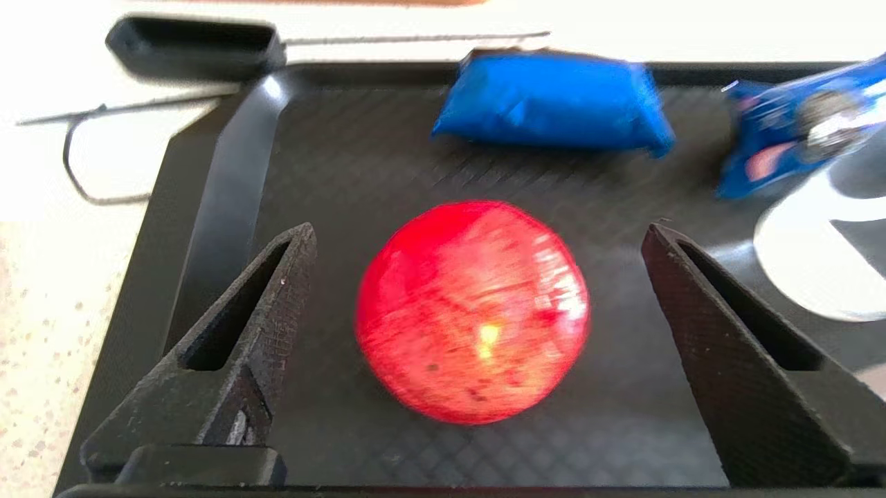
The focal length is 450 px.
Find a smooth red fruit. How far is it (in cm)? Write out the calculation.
Location: (475, 306)
Edges: (394, 234), (550, 390)
Apparent size = √((550 - 394)² + (390 - 234)²) = 221 px
Real size ≈ 7.0 cm
Depth = focal length · real size / apparent size = 450 · 7.0 / 221 = 14.3 cm
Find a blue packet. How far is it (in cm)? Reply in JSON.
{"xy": [558, 90], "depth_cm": 20.5}
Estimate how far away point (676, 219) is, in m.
0.227
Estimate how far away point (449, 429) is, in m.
0.187
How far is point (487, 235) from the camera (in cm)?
14.1
